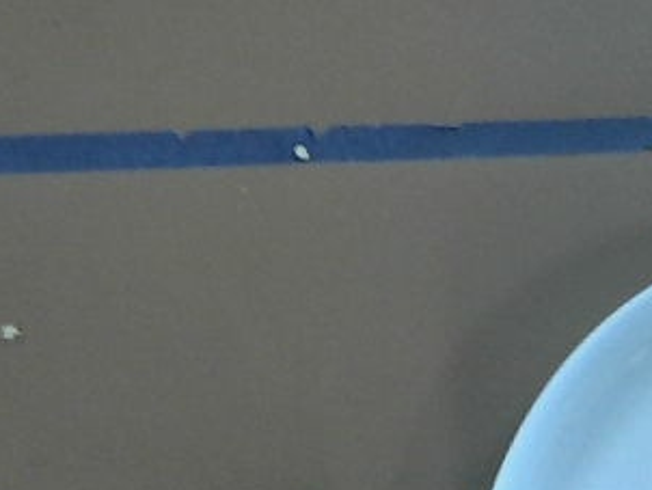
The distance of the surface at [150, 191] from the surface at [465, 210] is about 7.5cm.
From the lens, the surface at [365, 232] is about 23.8cm away.
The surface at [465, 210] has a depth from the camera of 24.1cm.
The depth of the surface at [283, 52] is 24.9cm.
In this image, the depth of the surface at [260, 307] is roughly 23.4cm.
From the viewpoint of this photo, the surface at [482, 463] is 23.0cm away.
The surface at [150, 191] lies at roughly 24.0cm from the camera.
